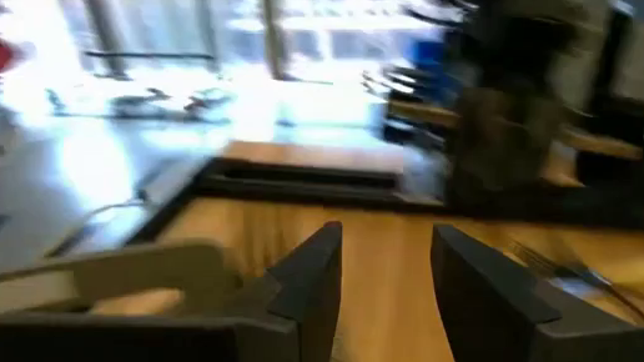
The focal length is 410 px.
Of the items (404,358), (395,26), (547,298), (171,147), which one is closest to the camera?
(547,298)

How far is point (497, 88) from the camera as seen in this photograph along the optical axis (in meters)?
0.247

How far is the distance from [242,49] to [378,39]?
105.1 cm

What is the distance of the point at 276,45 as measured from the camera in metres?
3.088

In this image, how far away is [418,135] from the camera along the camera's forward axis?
11.38 inches

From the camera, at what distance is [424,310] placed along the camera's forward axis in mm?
362

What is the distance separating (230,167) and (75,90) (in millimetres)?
3420

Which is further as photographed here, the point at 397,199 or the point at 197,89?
the point at 197,89

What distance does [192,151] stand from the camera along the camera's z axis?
2.430 m

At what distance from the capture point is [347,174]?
0.537m

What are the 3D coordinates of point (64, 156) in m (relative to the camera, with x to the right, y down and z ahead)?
(-1.526, -0.145, 2.481)

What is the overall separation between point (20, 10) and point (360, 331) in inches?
153.61

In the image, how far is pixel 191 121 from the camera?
2.840 meters

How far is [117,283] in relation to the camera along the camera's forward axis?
0.478ft

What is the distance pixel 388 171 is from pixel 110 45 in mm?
3423

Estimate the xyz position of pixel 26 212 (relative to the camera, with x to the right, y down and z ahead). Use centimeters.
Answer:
(-137.7, 14.8, 196.6)

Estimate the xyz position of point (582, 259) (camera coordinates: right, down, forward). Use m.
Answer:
(0.268, 0.080, 0.398)

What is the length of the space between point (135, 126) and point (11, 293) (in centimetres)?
297.1

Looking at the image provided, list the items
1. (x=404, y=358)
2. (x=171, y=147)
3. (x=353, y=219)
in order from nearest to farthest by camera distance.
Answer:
1. (x=404, y=358)
2. (x=353, y=219)
3. (x=171, y=147)

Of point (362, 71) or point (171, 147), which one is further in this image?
point (362, 71)

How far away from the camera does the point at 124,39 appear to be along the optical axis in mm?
3230

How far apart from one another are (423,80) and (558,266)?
0.254m

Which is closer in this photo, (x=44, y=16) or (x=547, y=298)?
(x=547, y=298)
